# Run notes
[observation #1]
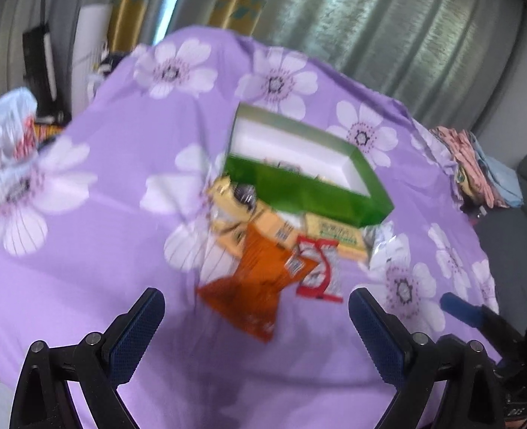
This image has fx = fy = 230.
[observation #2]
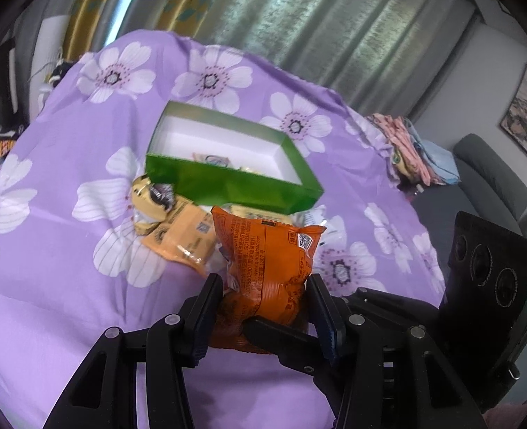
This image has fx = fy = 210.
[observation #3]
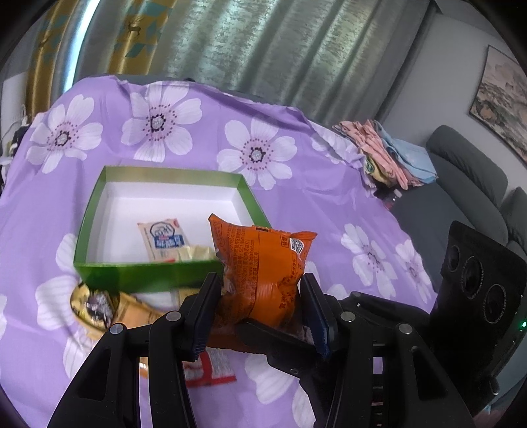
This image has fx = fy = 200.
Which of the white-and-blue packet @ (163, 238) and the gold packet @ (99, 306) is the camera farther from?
The white-and-blue packet

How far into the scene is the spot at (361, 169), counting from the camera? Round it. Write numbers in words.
Twenty-seven inches

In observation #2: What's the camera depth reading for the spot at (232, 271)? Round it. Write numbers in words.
Four inches

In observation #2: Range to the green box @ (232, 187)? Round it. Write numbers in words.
Eleven inches

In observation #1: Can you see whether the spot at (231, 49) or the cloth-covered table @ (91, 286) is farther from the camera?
The spot at (231, 49)

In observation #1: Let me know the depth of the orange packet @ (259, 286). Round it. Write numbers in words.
Seven inches

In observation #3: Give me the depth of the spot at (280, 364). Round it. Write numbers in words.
Three inches

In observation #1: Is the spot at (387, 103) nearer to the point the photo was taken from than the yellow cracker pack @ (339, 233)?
Nope

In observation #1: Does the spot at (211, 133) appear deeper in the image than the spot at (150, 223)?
Yep

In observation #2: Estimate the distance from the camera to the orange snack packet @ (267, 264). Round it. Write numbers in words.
Four inches

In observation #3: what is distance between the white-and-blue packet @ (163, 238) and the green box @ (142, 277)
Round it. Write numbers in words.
Four inches

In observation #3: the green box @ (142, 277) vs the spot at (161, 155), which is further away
The spot at (161, 155)

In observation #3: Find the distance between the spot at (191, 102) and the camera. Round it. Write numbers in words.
Seventeen inches

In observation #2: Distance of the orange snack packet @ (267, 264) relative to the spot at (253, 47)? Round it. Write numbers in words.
Forty-three inches

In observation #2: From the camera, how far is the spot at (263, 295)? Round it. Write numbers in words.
Four inches

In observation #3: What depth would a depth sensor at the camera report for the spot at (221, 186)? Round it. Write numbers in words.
Sixteen inches

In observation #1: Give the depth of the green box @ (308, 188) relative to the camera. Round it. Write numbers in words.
Twelve inches

